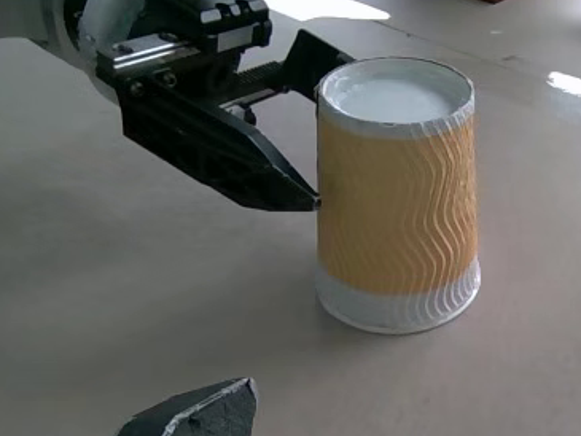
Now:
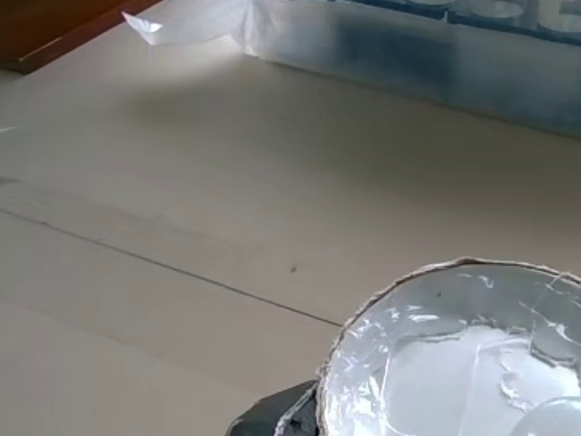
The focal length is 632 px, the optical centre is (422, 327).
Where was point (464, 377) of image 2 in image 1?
out of view
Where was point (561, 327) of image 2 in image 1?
out of view
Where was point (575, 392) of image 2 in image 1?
out of view
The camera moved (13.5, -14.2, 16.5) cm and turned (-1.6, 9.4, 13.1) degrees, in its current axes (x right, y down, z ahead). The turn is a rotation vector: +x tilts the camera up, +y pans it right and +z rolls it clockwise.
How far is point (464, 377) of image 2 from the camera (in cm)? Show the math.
Same point in image 1: out of view, so can't triangulate
Depth ~ 9.8 cm
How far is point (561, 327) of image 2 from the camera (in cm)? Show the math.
Same point in image 1: out of view, so can't triangulate
Depth ~ 10.2 cm
